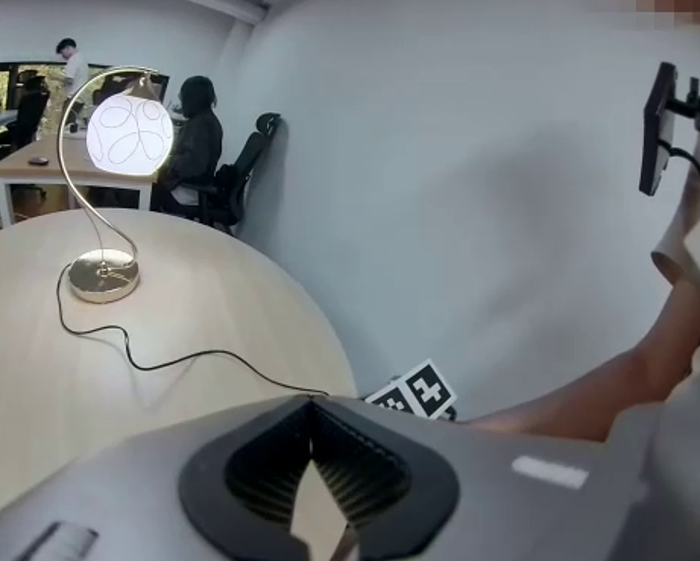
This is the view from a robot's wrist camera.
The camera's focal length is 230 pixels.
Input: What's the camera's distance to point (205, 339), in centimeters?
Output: 36.3 centimeters
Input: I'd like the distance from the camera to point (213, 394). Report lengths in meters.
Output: 0.297 meters
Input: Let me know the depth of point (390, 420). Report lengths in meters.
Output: 0.084 meters
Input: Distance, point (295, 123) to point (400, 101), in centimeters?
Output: 77.1 centimeters
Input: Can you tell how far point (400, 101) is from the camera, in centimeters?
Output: 79.7 centimeters
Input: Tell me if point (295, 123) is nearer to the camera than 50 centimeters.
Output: No
